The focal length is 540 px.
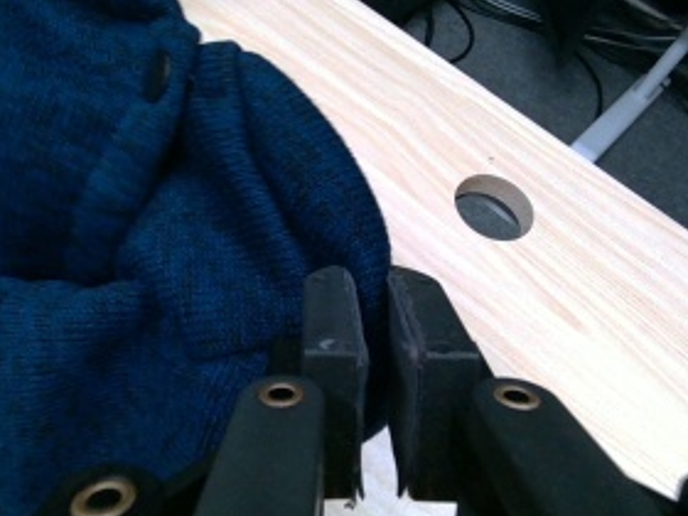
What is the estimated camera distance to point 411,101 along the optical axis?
37.1 cm

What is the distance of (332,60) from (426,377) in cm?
34.2

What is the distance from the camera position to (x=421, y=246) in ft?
1.020

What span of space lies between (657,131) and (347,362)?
1874 millimetres

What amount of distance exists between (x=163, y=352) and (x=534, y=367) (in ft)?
0.751

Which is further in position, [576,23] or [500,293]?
[576,23]

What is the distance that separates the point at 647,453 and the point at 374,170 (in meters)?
0.210

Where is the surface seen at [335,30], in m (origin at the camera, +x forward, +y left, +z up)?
(0.396, 0.007, 0.167)

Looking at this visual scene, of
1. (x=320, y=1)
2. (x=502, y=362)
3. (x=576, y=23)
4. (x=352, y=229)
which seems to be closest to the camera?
(x=352, y=229)

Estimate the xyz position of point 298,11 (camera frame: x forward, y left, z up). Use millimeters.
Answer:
(399, 34, 184)

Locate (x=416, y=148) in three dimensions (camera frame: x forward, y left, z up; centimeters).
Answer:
(35.0, -4.6, 7.0)

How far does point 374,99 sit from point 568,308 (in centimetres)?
18.2

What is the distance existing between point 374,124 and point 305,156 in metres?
0.260

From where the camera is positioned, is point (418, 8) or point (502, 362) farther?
point (418, 8)

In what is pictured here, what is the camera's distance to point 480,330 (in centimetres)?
29.1

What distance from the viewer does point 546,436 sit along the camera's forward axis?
2.43 inches

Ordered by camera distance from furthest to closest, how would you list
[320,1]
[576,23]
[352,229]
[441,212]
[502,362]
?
[576,23] > [320,1] > [441,212] > [502,362] > [352,229]

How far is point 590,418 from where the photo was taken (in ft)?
0.908

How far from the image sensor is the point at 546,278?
31.8 cm

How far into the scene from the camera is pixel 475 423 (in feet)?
0.220

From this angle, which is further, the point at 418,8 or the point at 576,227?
the point at 418,8

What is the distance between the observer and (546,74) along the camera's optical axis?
1.628 meters

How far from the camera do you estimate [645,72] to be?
1.721m
